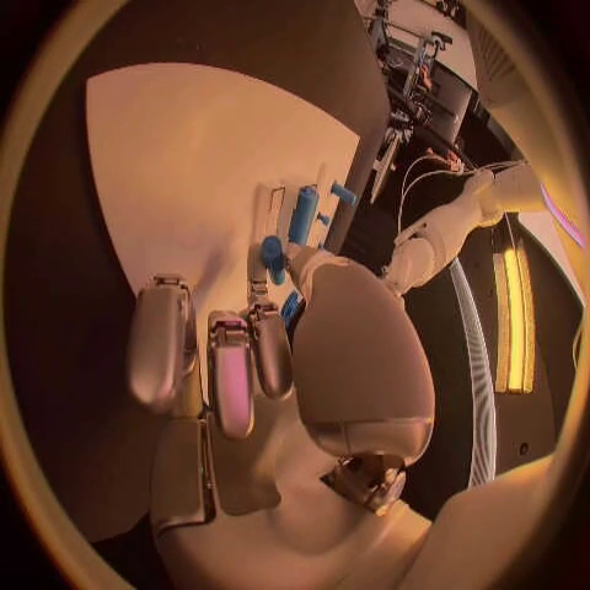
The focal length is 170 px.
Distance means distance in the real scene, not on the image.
(1) Based on this photo, what's the distance between the spot at (323, 213) and the spot at (197, 128)?
Solution: 24.9 centimeters
(2) How much is the distance from the spot at (155, 242) to the spot at (239, 234)?
Solution: 6.9 centimeters
(3) What distance separates the spot at (155, 242) from the camera?
Solution: 7.2 centimeters
(4) Is the spot at (239, 234) in front of the spot at (197, 128), as seen from the camera? (yes/no)
Solution: No
(5) i need the depth for the spot at (262, 122)
Solution: 9.1 centimeters
(6) Tell me if the spot at (323, 213) is nearer to the camera than 20 centimeters. (yes/no)
Solution: No
(7) distance from camera to the spot at (204, 165)?
Solution: 7.6 centimeters
(8) Give the depth of the spot at (209, 151) relative to the camera.
Solution: 7.4 centimeters
